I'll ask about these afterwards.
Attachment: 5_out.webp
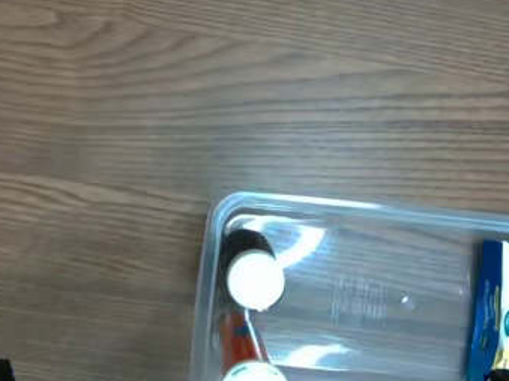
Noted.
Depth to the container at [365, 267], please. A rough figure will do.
37 centimetres
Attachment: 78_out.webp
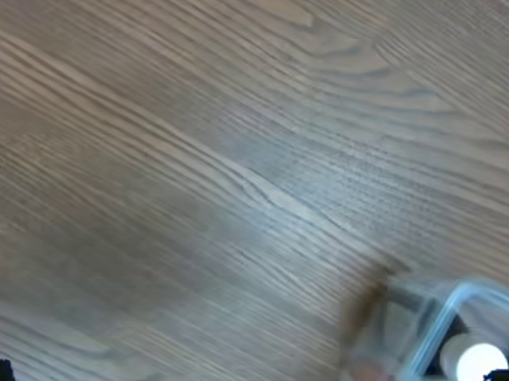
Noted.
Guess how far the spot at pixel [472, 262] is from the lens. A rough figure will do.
38 centimetres
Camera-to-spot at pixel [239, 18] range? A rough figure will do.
36 centimetres
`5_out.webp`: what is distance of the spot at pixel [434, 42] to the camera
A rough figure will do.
39 centimetres
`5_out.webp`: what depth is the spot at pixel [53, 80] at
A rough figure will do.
36 centimetres
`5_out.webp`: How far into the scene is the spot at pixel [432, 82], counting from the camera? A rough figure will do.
39 centimetres
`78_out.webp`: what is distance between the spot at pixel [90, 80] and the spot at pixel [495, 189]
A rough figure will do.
32 centimetres
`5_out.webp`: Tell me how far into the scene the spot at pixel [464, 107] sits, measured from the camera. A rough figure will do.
39 centimetres
